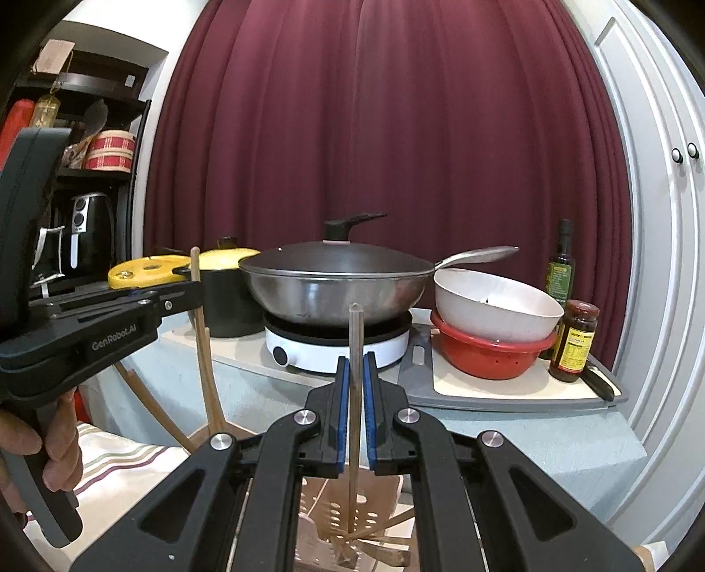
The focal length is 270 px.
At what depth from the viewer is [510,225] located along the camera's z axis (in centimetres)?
65.8

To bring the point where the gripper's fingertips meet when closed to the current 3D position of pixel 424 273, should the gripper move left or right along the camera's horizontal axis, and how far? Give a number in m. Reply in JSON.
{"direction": "right", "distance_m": 0.092}

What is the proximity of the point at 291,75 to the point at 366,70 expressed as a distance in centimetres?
27.6

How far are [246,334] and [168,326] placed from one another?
8.53 inches

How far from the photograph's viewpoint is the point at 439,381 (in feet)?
1.189

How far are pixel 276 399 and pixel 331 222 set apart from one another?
298 millimetres

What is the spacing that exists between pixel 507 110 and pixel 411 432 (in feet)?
2.899

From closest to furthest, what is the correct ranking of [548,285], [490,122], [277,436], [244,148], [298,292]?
[277,436] < [298,292] < [548,285] < [490,122] < [244,148]

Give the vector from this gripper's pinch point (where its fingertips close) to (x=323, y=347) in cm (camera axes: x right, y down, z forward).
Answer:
(-4.4, 3.0, 22.5)

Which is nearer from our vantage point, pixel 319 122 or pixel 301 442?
pixel 301 442

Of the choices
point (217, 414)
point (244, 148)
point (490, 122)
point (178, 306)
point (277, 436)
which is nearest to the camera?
point (277, 436)

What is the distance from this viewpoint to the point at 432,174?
2.257ft

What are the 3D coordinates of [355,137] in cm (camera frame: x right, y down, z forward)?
(0.0, -46.7, 68.8)

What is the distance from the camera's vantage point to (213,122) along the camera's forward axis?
824mm

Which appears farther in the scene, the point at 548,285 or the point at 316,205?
the point at 316,205

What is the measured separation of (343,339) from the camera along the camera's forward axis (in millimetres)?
356

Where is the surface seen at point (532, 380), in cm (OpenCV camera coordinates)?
(28.2, 13.3, 34.8)

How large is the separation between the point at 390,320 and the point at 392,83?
2.358 feet

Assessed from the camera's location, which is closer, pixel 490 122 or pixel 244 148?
pixel 490 122

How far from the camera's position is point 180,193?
2.923 feet

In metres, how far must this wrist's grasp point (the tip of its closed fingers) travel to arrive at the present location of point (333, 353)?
0.232

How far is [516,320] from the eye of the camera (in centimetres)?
29.8

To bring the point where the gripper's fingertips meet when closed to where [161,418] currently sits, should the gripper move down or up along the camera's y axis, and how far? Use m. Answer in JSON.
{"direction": "down", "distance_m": 0.048}

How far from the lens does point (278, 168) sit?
79.8cm

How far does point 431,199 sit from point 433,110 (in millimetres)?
283

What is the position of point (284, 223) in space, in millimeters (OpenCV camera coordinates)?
(-235, -245, 847)

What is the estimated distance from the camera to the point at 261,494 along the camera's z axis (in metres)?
0.043
